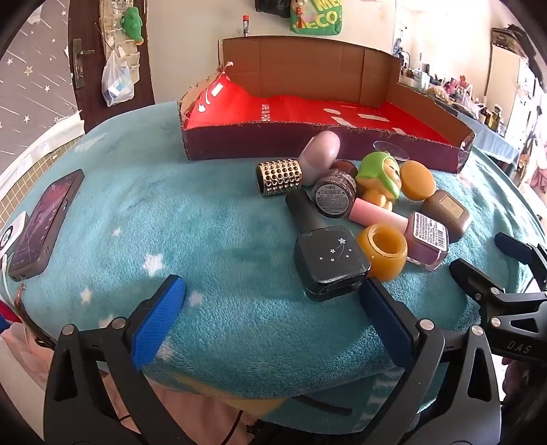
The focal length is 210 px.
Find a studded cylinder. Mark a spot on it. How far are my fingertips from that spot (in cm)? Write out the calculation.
Where the fingertips would meet: at (271, 273), depth ≈ 13.1 cm
Studded cylinder: at (279, 176), depth ≈ 15.0 cm
Forward = object depth − fingertip depth = 15.0 − 13.1 = 1.9 cm
Right of the fingertips ≈ 0.6 cm
Down from the fingertips ≈ -6.5 cm
Distance = √(forward² + right² + down²) = √(1.9² + 0.6² + (-6.5)²) = 6.8 cm
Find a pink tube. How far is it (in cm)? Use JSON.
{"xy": [376, 212], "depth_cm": 13.2}
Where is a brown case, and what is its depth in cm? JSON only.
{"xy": [446, 214], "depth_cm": 12.8}
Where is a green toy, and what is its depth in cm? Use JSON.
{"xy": [378, 180], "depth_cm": 13.6}
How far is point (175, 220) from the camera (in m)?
0.141
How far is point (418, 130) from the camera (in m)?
0.276
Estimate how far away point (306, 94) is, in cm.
37.6
